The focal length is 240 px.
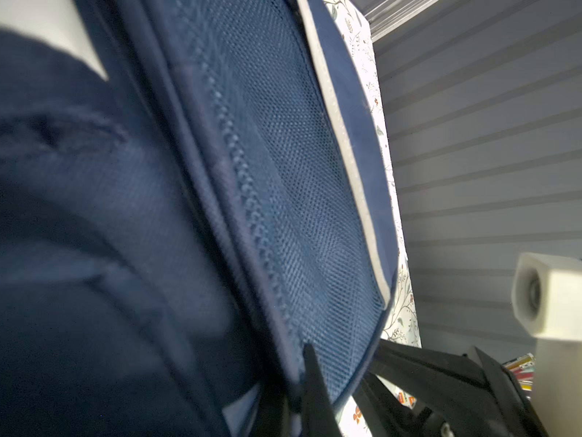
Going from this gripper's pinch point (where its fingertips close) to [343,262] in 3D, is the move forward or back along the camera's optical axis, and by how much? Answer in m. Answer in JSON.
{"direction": "forward", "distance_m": 0.019}

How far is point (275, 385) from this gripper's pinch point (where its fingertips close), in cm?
2.3

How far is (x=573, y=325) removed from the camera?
0.094 meters

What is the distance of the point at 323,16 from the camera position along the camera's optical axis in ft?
0.386

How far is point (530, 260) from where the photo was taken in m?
0.113

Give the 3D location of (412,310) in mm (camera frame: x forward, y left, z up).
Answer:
(476, -237, -167)

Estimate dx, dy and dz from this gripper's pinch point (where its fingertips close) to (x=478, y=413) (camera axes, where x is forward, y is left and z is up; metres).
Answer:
(0.016, -0.085, -0.031)

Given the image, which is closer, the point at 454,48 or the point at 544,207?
the point at 544,207

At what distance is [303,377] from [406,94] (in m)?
0.583

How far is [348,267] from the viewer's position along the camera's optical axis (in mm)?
115

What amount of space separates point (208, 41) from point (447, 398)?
16.5cm

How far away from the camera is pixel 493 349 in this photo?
45.9 cm

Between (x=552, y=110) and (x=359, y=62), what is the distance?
0.307m

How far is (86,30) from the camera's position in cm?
5.3

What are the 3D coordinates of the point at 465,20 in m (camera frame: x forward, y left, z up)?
(0.439, -0.315, 0.333)

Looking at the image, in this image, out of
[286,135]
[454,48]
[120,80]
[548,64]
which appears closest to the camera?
[120,80]

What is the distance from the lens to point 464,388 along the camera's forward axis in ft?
0.402

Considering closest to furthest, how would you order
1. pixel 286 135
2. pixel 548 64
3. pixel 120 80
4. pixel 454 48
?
pixel 120 80 → pixel 286 135 → pixel 548 64 → pixel 454 48

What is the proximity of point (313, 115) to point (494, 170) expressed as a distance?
1.556 ft

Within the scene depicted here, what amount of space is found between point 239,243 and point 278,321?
2.4 centimetres

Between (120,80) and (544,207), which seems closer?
(120,80)

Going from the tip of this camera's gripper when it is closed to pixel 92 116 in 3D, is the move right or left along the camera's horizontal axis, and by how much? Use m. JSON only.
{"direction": "left", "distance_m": 0.041}

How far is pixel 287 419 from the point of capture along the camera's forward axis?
6.5 cm

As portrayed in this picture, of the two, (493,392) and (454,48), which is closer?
(493,392)

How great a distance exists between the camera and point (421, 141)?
19.88 inches

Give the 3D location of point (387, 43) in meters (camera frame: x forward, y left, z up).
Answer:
(0.535, -0.211, 0.358)

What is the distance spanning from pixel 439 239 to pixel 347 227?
0.471 metres
